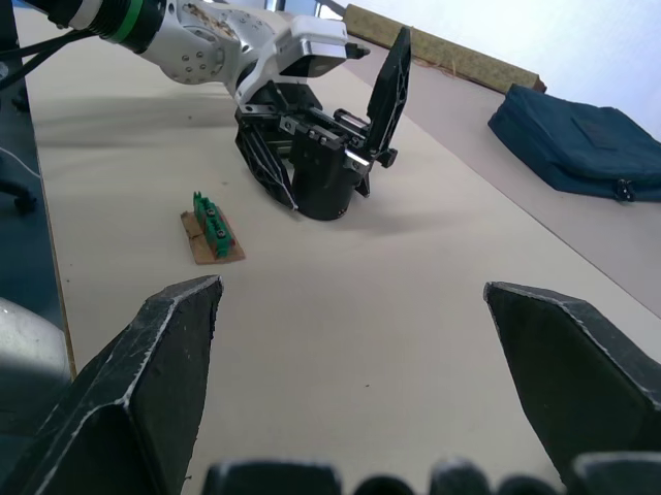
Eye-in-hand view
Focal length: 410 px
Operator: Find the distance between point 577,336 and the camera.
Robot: It's about 7.0 cm away.
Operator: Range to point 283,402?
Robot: 18.5 cm or so.
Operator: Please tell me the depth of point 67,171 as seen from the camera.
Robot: About 26.7 cm.
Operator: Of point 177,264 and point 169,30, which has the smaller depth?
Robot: It's point 177,264.
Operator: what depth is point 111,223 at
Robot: Somewhere near 24.2 cm.
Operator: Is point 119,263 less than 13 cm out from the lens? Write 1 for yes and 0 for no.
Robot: 0
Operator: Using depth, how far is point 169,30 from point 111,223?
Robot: Around 15.6 cm.
